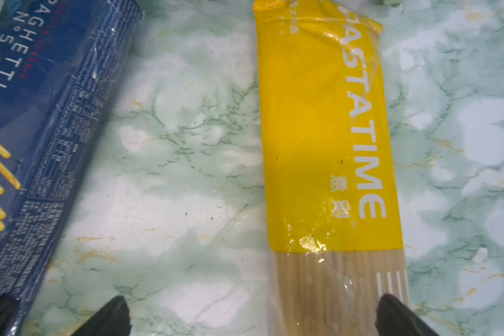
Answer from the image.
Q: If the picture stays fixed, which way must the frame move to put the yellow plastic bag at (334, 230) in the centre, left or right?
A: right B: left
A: A: right
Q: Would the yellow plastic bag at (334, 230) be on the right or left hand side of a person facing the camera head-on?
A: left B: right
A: A: left
